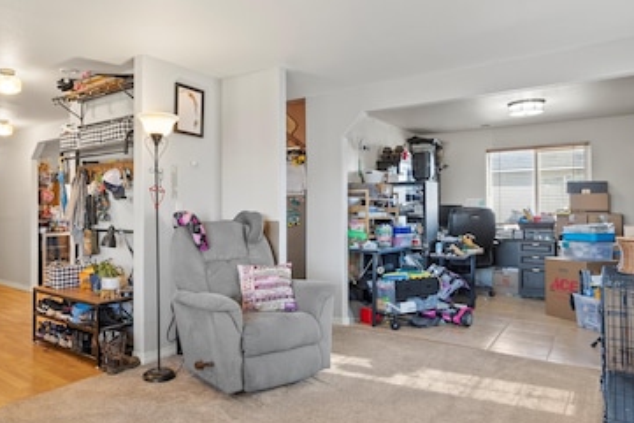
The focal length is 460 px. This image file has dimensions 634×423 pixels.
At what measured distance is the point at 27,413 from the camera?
2.44 metres

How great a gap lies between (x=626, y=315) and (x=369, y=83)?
2834mm

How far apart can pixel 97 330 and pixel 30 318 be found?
6.03ft

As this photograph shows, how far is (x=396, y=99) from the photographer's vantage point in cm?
464

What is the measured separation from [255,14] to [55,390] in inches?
108

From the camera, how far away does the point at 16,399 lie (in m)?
2.62

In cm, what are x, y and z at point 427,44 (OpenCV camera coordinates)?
(79, -126, 369)

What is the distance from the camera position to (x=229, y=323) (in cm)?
275

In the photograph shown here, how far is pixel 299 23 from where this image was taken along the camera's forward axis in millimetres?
3077

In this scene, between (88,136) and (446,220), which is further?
(446,220)

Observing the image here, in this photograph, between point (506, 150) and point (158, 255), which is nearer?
point (158, 255)

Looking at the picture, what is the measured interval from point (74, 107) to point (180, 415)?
3.25 m

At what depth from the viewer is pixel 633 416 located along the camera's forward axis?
2846mm

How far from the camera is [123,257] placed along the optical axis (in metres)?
3.86

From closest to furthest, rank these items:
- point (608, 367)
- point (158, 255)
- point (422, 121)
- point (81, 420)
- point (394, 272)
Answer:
point (81, 420) → point (608, 367) → point (158, 255) → point (394, 272) → point (422, 121)

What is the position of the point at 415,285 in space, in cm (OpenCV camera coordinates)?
(91, 73, 486)

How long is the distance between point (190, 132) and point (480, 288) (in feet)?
15.9

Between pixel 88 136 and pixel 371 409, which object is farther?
pixel 88 136

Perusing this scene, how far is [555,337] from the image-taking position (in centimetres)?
468

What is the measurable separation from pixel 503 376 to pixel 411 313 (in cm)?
140

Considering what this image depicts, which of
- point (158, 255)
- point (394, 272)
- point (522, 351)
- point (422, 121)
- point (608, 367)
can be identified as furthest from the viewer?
point (422, 121)

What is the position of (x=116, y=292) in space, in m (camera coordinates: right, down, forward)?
(-1.63, 0.65, 3.51)

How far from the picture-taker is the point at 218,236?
349cm
